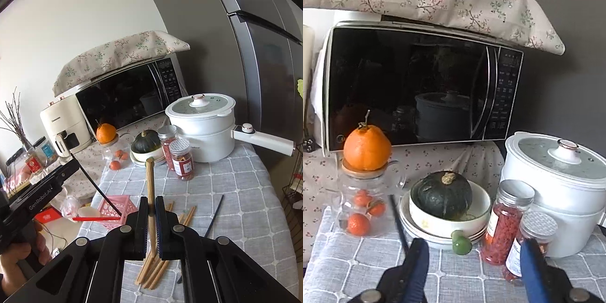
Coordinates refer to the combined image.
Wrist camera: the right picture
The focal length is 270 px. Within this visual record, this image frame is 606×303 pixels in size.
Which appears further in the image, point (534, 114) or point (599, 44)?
point (534, 114)

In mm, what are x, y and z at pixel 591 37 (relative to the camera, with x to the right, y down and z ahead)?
(364, -325, 611)

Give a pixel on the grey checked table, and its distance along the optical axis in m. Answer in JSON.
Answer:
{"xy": [441, 283], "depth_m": 0.372}

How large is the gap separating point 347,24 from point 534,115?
61.4 cm

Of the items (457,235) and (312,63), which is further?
(312,63)

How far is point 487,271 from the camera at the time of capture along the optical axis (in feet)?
1.340

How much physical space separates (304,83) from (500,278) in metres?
0.545

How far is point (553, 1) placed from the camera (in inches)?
27.53

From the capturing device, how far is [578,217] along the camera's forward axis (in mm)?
397

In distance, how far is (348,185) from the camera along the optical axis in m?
0.422

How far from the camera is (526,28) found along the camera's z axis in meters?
0.553

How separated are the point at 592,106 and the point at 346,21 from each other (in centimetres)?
61.2

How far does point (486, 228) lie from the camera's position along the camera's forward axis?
0.442 m

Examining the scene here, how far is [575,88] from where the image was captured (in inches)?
26.72

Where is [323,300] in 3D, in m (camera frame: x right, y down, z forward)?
(-0.188, 0.201, 0.297)

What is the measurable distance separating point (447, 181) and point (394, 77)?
222mm

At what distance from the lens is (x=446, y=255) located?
1.414ft

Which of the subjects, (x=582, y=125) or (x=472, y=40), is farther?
(x=582, y=125)
